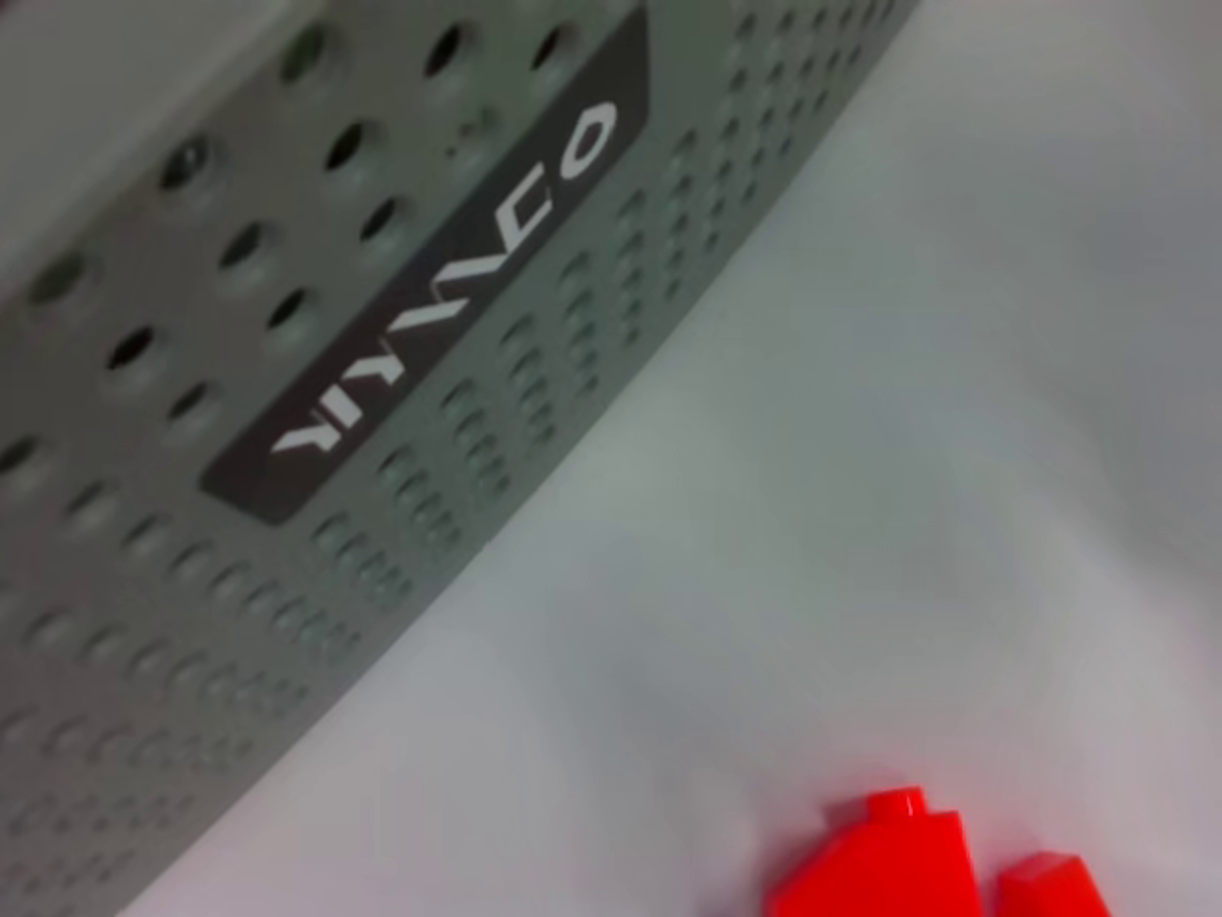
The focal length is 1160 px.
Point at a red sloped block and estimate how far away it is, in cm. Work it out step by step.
Location: (1051, 883)
Edges: (999, 884), (1093, 884)
Span in the image = 1093 - 999 = 94 px
Actual span ≈ 1.5 cm
Distance from the camera = focal length * actual span / span in the image = 1160 * 1.5 / 94 = 18.5 cm
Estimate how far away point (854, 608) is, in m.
0.205
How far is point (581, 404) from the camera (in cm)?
18.1
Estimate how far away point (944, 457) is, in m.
0.212
